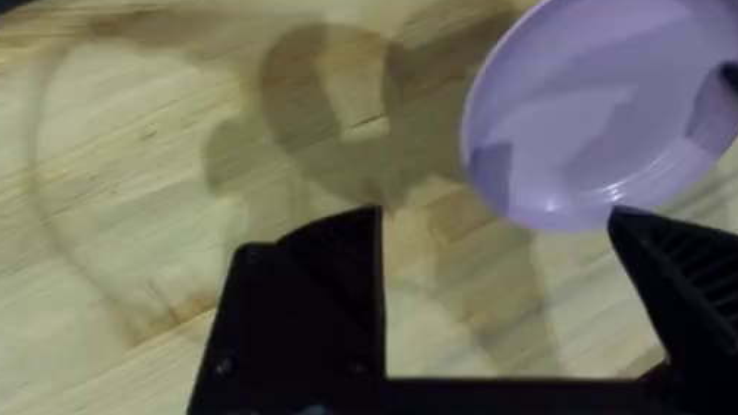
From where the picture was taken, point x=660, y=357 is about 60 cm away.
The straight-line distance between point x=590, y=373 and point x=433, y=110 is 34 cm.
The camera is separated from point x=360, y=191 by 47 cm.
